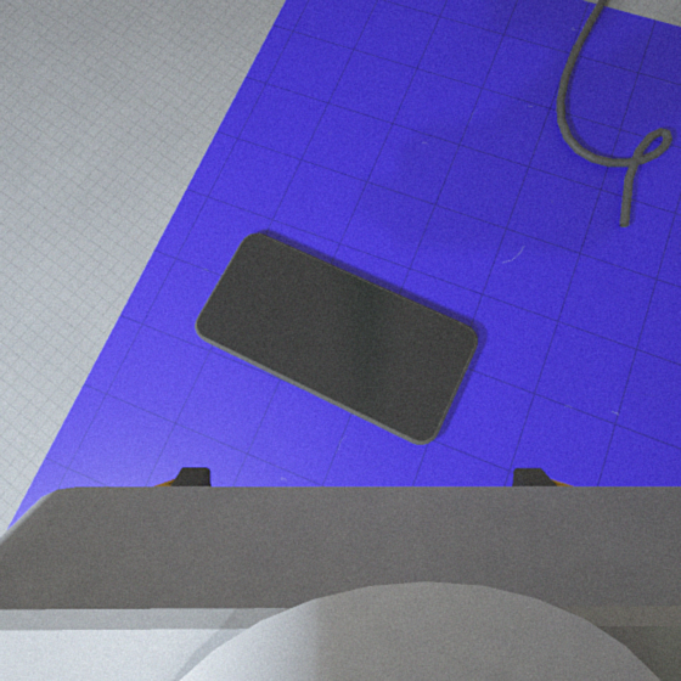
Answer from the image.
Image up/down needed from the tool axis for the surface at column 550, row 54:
up
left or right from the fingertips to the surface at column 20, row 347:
left
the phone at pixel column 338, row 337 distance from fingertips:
18.8 centimeters
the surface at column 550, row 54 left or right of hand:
right
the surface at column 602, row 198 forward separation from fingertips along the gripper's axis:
22.6 centimeters
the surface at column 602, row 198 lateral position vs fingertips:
right: 16.8 centimeters
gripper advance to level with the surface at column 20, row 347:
20.9 centimeters
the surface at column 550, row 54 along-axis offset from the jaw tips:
27.9 centimeters
